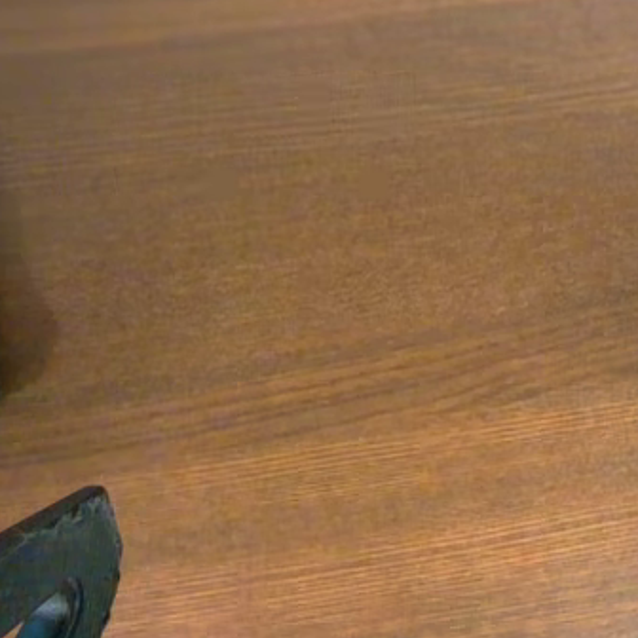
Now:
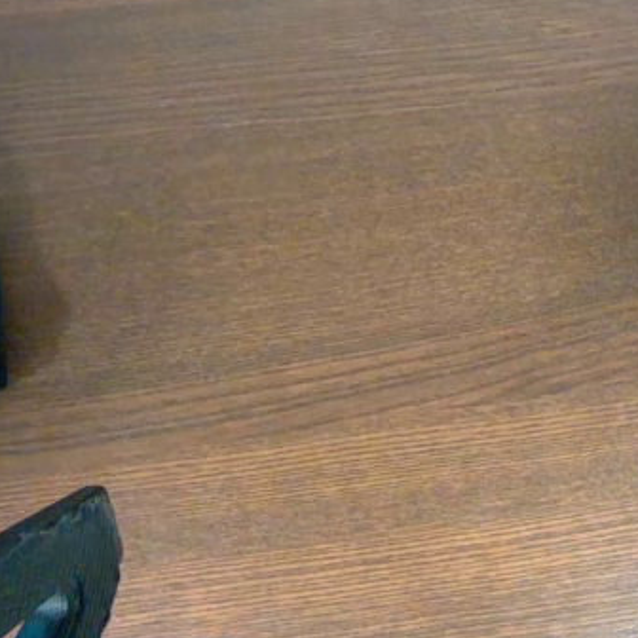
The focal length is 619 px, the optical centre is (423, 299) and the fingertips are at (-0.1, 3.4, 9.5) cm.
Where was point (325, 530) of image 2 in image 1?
[306, 535]
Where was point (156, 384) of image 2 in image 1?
[141, 397]
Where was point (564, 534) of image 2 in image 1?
[538, 533]
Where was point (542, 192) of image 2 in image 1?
[511, 211]
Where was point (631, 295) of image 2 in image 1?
[596, 305]
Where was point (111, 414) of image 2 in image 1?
[96, 427]
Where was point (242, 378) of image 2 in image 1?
[225, 390]
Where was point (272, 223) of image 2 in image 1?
[254, 244]
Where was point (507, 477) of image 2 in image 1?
[482, 480]
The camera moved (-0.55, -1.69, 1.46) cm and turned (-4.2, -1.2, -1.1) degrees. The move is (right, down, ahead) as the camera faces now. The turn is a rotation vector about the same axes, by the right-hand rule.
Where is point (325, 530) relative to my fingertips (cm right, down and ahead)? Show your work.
In image 1: (306, 535)
Lens distortion: small
With the camera's turn undone = (306, 535) rotated by (4.2, 1.2, 1.1) degrees = (318, 482)
Disparity in y = 482 - 530 = -48 px
Pixels from centre = 482 - 299 = 183 px
Depth = (focal length * move down - pixels from centre * move ahead) / disparity = (619 * (-1.69) - 183 * 1.46) / (-48) = (-1046.11 - 267.18) / (-48) = -1313.29 / (-48) = 27.4 cm
Right of the camera = (x - centre x) * depth / focal length = (325 - 423) * 27.4 / 619 = -4.3 cm
Down from the camera = (y - centre y) * depth / focal length = (530 - 299) * 27.4 / 619 = 10.2 cm
Offset = (right, down, depth) - fingertips = (-4.3, 10.2, 27.4) - (-0.1, 3.4, 9.5) = (-4.2, 6.8, 17.9) cm
Would closing now pinch that exact spot? no
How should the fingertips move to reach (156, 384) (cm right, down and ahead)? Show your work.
In image 1: (141, 397)
Lens distortion: small
With the camera's turn undone = (141, 397) rotated by (4.2, 1.2, 1.1) degrees = (157, 345)
Disparity in y = 345 - 384 = -39 px
Pixels from centre = 345 - 299 = 46 px
Depth = (focal length * move down - pixels from centre * move ahead) / disparity = (619 * (-1.69) - 46 * 1.46) / (-39) = (-1046.11 - 67.16) / (-39) = -1113.27 / (-39) = 28.5 cm
Right of the camera = (x - centre x) * depth / focal length = (156 - 423) * 28.5 / 619 = -12.3 cm
Down from the camera = (y - centre y) * depth / focal length = (384 - 299) * 28.5 / 619 = 3.9 cm
Offset = (right, down, depth) - fingertips = (-12.3, 3.9, 28.5) - (-0.1, 3.4, 9.5) = (-12.2, 0.5, 19.0) cm
Would closing now pinch that exact spot? no
